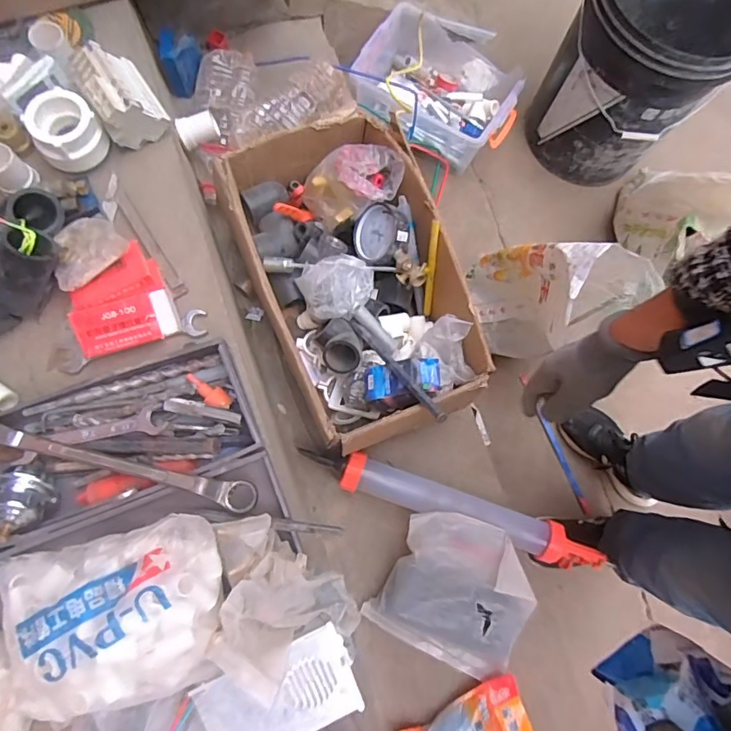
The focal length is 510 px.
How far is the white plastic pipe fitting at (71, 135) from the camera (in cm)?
70.5
